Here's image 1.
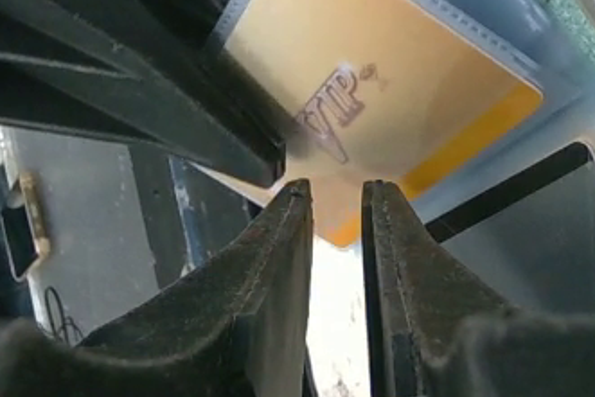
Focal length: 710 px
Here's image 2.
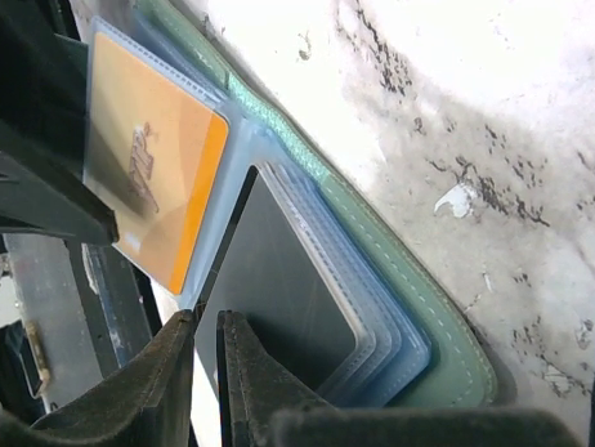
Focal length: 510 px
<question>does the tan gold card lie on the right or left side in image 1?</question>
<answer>right</answer>
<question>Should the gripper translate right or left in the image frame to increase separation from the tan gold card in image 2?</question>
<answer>right</answer>
